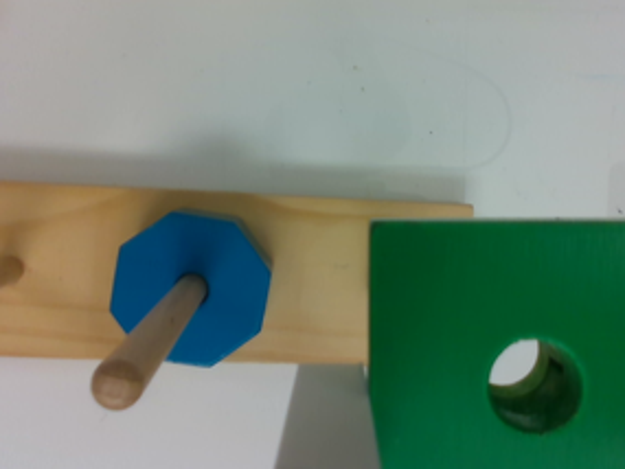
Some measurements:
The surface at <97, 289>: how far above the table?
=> Its height is 0.019 metres.
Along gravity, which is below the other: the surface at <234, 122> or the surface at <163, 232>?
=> The surface at <234, 122> is lower.
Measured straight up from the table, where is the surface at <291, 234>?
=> It's 0.019 metres up.
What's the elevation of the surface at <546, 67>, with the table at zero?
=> It's 0.000 metres up.
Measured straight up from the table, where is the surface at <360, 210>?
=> It's 0.018 metres up.
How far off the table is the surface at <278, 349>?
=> It's 0.018 metres up.
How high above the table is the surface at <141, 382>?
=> Its height is 0.181 metres.
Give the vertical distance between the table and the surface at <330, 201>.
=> It's 0.018 metres up.
